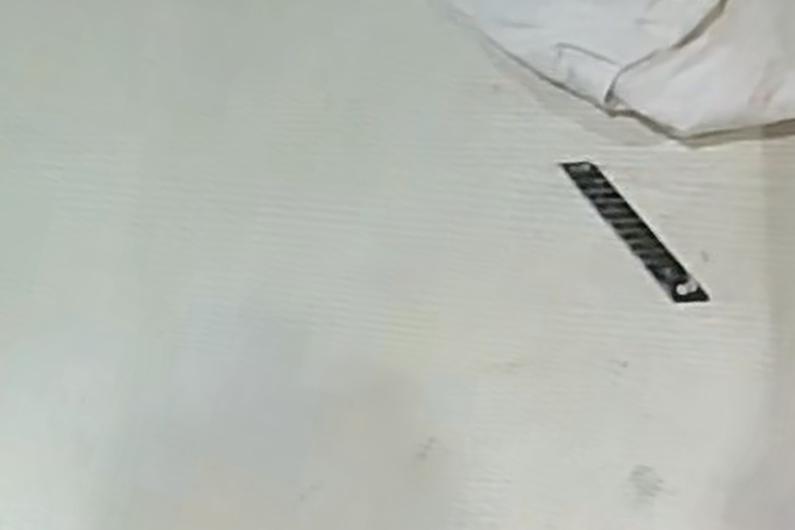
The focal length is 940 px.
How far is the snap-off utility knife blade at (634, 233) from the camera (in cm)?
50.1
